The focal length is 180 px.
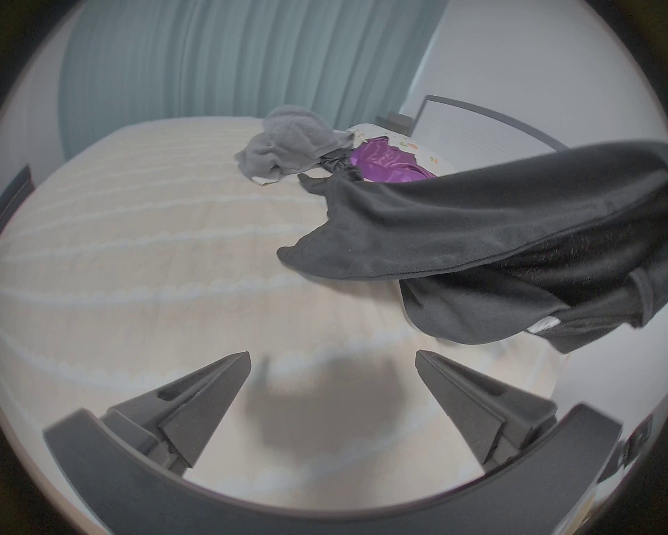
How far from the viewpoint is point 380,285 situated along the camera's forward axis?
0.200m

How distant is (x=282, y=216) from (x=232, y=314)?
0.147 metres

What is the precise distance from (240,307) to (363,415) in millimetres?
131

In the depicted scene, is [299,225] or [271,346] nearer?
[271,346]

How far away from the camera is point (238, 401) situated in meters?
0.096

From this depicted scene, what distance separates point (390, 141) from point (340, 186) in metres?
0.619

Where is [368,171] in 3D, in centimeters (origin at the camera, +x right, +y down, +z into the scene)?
(7.7, -21.1, 36.4)

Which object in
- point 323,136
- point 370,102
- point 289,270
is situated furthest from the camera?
point 370,102

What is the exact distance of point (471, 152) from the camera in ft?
2.139

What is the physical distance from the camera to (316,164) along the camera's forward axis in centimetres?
39.8

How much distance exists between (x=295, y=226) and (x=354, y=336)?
15.3cm

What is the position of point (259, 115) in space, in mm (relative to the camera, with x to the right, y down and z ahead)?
(-535, -1099, 1010)

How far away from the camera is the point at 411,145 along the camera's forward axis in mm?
624

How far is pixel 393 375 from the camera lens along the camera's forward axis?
0.135 meters

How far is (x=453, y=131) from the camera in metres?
0.723

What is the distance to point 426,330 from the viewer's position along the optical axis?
0.161 meters

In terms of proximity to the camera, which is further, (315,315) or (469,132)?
(469,132)

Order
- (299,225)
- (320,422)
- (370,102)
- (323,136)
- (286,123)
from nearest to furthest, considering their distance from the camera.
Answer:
(320,422) < (299,225) < (286,123) < (323,136) < (370,102)

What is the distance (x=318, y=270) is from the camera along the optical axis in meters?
0.171

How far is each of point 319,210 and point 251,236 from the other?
4.45 inches

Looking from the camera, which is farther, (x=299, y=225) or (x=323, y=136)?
(x=323, y=136)

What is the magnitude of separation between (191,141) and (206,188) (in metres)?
0.341

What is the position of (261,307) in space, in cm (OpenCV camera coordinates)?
(-6.2, 3.4, 14.7)
